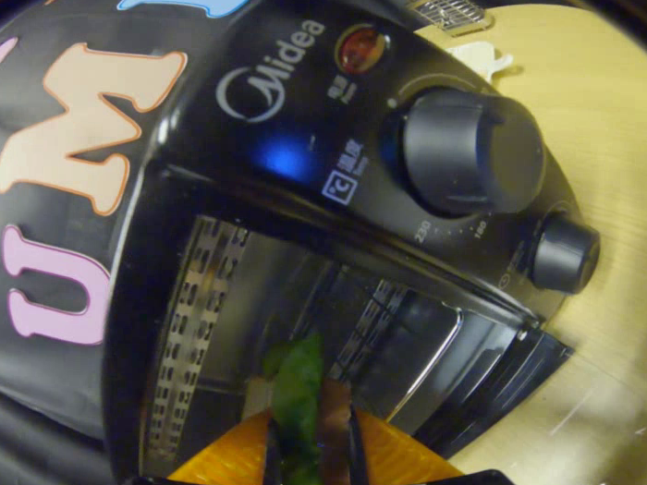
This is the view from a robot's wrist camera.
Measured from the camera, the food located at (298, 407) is 10.5 centimeters away.
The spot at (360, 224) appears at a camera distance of 6.9 centimeters.
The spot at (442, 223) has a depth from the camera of 7.5 centimeters.
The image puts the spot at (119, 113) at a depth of 42.4 centimeters.
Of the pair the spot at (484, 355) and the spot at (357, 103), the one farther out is the spot at (484, 355).
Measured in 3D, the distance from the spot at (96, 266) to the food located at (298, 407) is 59.8 centimeters.
